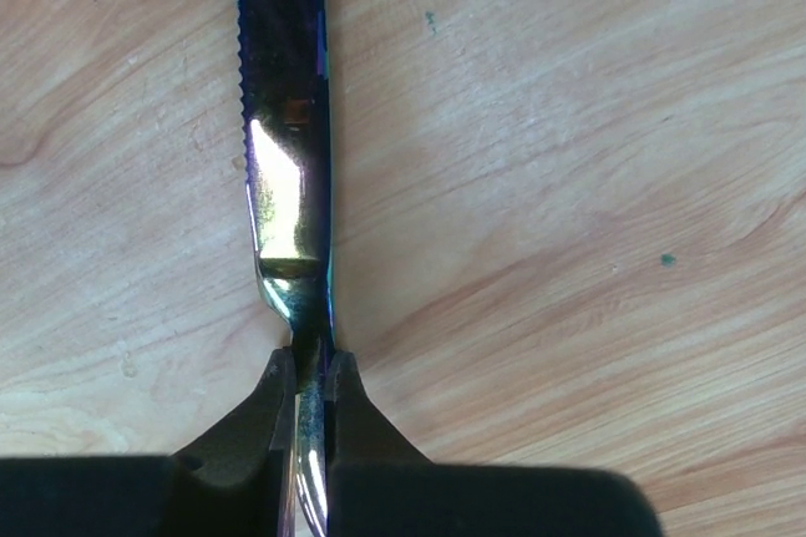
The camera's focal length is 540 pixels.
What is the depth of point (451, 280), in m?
0.137
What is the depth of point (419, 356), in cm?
14.9
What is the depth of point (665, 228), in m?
0.128
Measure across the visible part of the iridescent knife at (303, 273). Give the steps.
Actual size ≈ 1.8 cm
Edge pixels: (258, 275), (330, 272)
Apparent size = √((330 - 258)² + (275 - 272)²) = 72 px
